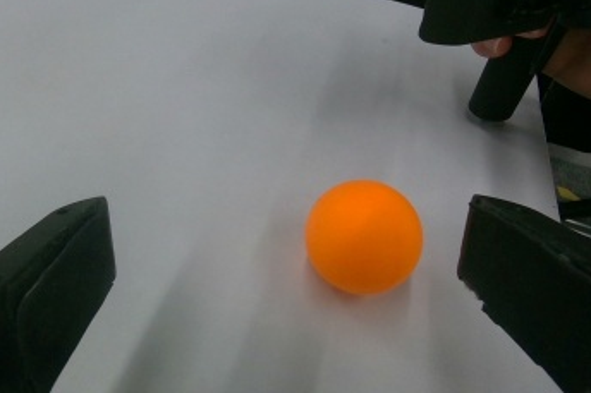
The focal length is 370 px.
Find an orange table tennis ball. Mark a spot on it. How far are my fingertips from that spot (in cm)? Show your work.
Where the fingertips would meet: pixel (279, 211), depth ~ 11.4 cm
Orange table tennis ball: pixel (361, 225), depth ~ 11.6 cm
Forward = object depth - fingertip depth = 11.6 - 11.4 = 0.2 cm
Right of the fingertips ~ 2.6 cm
Down from the fingertips ~ 0.5 cm
Total distance = sqrt(forward**2 + right**2 + down**2) = sqrt(0.2**2 + 2.6**2 + 0.5**2) = 2.7 cm
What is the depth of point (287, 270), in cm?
14.6
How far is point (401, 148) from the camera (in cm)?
20.4
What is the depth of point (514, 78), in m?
0.197
